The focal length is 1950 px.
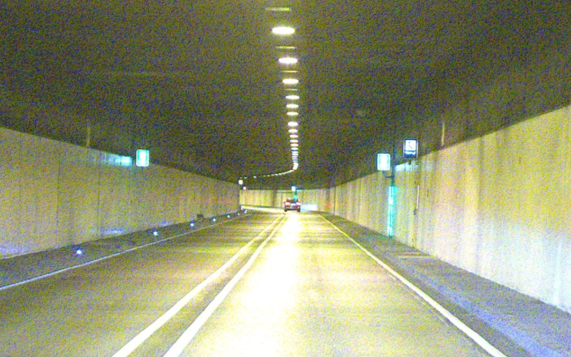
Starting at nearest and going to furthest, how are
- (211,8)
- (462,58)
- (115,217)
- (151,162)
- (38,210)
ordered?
1. (211,8)
2. (38,210)
3. (462,58)
4. (115,217)
5. (151,162)

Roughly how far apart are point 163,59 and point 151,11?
1367 centimetres

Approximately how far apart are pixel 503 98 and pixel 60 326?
1553cm

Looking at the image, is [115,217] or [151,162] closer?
[115,217]

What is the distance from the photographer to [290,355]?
734 inches

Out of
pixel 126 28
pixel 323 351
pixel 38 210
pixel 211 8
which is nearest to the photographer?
pixel 323 351

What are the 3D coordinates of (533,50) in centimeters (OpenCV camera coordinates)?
(396, -202, 3098)

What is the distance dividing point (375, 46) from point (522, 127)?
12.1 meters

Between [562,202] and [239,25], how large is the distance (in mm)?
13483

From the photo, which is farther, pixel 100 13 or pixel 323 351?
pixel 100 13

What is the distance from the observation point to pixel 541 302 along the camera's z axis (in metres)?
25.6

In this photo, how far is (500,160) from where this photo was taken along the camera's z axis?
36.2 meters

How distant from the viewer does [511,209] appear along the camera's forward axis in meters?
33.9

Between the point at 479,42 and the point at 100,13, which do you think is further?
the point at 479,42

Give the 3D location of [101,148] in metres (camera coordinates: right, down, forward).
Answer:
(-5.20, -0.85, 55.26)

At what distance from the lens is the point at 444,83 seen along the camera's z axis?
52919 mm

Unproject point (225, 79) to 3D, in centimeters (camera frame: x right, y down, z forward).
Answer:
(-180, -293, 5842)

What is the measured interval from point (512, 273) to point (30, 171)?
13.1 metres

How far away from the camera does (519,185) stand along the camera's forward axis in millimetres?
32708

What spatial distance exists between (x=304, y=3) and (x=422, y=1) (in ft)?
8.07

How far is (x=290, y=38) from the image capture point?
40.6m

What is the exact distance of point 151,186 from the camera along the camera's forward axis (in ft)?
236

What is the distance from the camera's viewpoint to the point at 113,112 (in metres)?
58.3
